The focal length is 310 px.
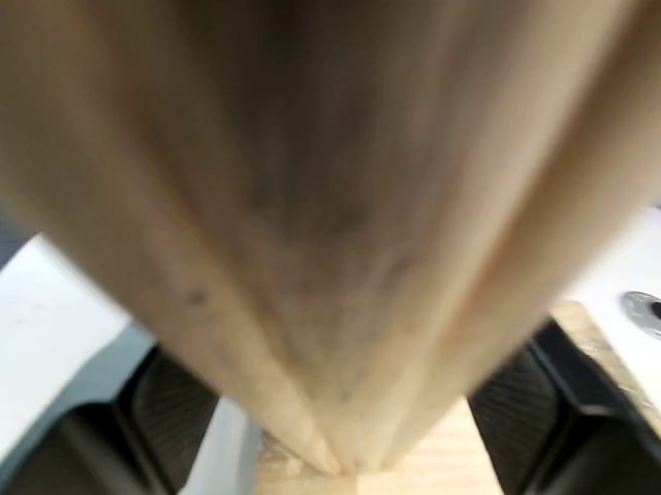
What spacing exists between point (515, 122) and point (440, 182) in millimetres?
21

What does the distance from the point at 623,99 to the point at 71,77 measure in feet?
0.411

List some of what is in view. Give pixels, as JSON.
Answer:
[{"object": "leg", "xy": [341, 205]}]

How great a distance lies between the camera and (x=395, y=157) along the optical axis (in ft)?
0.228

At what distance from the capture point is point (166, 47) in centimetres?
6.3

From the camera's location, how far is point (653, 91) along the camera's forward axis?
75mm

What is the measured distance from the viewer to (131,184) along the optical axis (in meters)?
0.069

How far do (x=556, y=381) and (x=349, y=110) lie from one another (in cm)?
6.5

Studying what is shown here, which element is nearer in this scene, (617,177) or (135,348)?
(135,348)

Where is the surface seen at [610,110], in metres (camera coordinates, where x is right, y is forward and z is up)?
(0.067, 0.075, 0.037)

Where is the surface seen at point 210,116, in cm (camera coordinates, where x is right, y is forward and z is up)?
(-2.6, 6.6, 3.1)

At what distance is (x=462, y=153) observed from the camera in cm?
7.1

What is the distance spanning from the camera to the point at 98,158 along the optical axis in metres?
0.068

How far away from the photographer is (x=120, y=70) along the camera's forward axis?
0.211ft

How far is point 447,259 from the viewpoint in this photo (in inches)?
3.07
